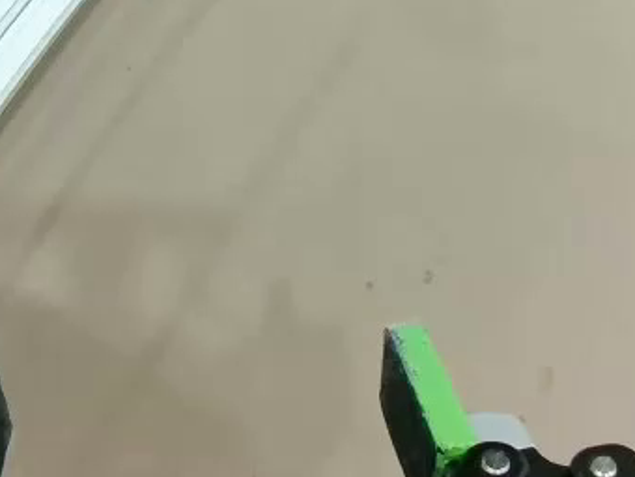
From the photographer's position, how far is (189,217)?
0.251m

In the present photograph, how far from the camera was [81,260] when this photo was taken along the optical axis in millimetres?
237

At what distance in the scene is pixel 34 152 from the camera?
0.761ft

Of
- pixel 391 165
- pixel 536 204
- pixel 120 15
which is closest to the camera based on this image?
pixel 120 15

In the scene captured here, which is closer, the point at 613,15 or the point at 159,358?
the point at 159,358

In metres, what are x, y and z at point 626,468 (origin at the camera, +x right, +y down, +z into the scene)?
(0.050, 0.037, 0.098)

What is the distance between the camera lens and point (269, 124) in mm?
262

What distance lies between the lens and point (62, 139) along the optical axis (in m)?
0.236

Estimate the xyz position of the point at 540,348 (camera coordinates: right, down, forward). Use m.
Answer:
(0.102, 0.051, 0.298)

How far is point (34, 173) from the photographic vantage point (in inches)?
9.13

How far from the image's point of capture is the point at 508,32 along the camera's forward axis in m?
0.299

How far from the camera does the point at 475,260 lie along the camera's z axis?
28.8 centimetres

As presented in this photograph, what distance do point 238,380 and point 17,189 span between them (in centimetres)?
10.9

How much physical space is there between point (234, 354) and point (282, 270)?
0.121ft

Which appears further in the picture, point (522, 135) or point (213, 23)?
point (522, 135)

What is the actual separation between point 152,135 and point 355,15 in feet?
0.327

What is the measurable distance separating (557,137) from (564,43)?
48 mm

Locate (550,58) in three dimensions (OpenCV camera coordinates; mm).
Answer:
(113, -83, 307)

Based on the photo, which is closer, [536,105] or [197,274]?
[197,274]

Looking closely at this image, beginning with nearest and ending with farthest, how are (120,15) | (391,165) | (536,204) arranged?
(120,15)
(391,165)
(536,204)

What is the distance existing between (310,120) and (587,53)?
0.503 feet

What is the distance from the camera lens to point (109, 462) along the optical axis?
0.781ft

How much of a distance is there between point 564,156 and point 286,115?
0.136m
